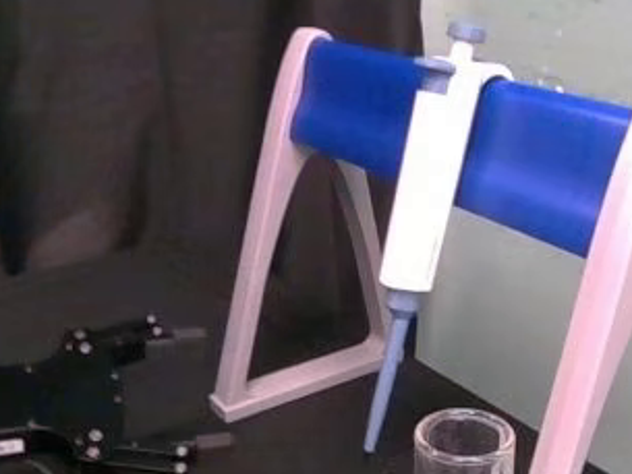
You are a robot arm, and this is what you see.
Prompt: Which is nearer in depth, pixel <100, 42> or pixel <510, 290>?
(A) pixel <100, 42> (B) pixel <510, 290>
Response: A

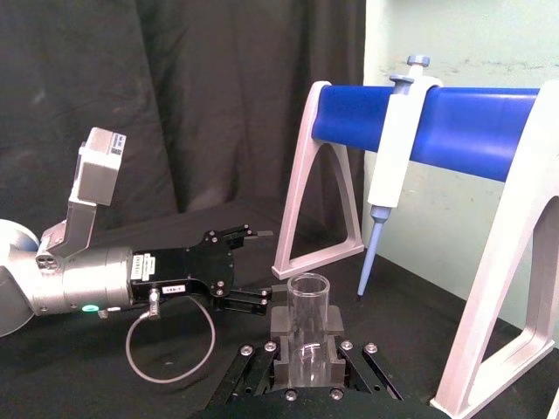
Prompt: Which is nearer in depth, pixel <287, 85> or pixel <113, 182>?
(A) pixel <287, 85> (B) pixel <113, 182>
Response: B

